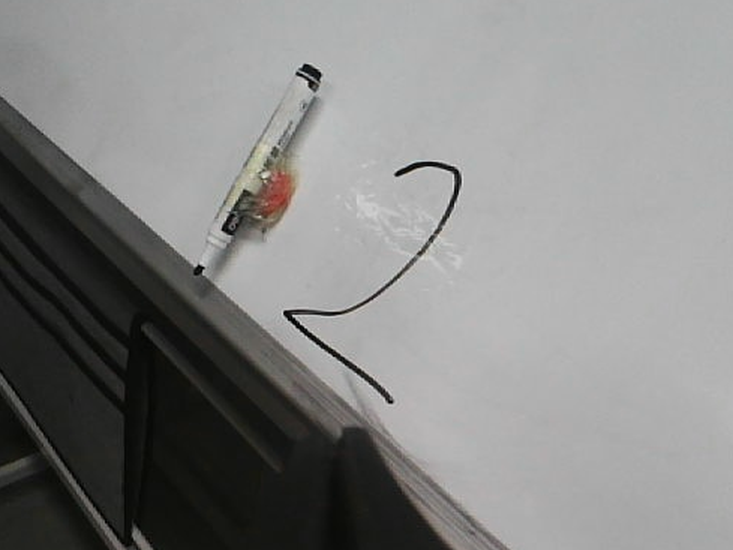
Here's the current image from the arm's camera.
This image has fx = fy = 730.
1. What is the true 3D distance from the spot at column 589, row 17 to the whiteboard located at column 603, row 167? Reply in plain English.
About 3.1 inches.
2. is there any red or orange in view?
Yes, there's a reddish-orange patch stuck to the side of the marker.
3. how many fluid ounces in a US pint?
A US pint is 16 US fluid ounces.
4. Can you tell how far the whiteboard located at column 603, row 167 is from the camera? Reply in plain English.
Estimated at 13.6 inches.
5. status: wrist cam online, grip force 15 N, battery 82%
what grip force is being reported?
The reported grip force is 15 N.
6. Which of the spot at column 597, row 430 or the spot at column 197, row 298 is the shorter distance from the camera? Reply in plain English.
Looks like the spot at column 597, row 430.
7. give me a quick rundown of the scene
A white marker with black ends lies on a pale surface, with a reddish-orange patch stuck to its side. Next to it is a black hand-drawn line shaped like a 2, with some shiny clear film or glare across it. A grey edge runs diagonally along the lower left, with darker structure beyond it.
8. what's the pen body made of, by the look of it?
The pen body looks like plastic.
